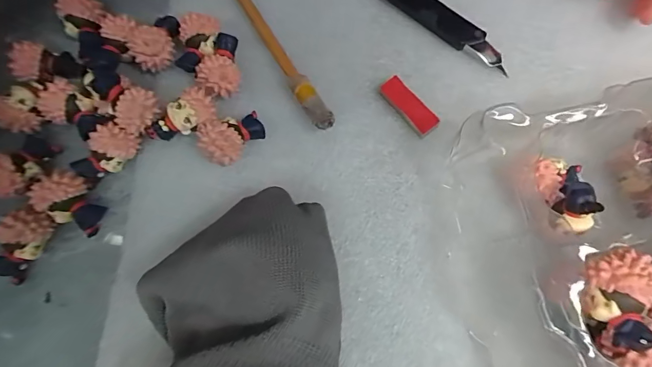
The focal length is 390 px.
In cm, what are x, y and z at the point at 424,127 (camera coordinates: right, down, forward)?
(4.8, -2.7, 18.9)

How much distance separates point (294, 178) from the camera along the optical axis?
0.607 feet

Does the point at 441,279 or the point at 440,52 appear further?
the point at 440,52

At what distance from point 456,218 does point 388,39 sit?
0.334 feet

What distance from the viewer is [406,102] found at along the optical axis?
192 millimetres

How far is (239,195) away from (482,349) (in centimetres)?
12.6

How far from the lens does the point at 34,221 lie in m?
0.165

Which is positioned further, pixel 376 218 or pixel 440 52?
pixel 440 52

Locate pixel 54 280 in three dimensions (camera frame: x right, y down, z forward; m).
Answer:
(-0.121, 0.043, 0.173)

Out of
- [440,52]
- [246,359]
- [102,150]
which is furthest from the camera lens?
[440,52]

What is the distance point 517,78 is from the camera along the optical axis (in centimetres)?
20.5

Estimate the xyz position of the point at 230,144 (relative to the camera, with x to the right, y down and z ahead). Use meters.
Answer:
(-0.042, -0.017, 0.171)

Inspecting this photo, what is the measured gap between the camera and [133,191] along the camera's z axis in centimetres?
18.5

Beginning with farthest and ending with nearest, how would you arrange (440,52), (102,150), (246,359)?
1. (440,52)
2. (102,150)
3. (246,359)

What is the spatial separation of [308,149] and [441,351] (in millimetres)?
107

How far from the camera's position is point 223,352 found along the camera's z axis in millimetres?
125

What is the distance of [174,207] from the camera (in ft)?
0.599

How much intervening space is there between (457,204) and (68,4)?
8.35 inches

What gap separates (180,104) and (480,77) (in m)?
0.150

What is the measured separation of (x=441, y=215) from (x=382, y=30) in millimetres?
106

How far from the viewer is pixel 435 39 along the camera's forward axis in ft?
0.690

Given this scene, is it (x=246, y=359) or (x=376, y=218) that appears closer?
(x=246, y=359)

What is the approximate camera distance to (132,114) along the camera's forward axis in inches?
6.69
